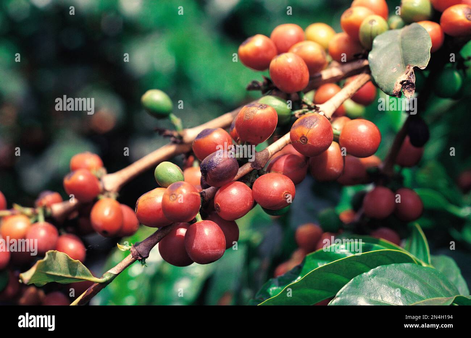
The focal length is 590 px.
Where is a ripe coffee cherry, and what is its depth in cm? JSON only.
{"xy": [311, 134], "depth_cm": 19.5}
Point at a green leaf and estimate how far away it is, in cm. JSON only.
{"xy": [395, 286], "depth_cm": 20.7}
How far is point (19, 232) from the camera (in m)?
0.238
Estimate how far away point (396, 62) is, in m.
0.208
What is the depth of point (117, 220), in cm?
23.7
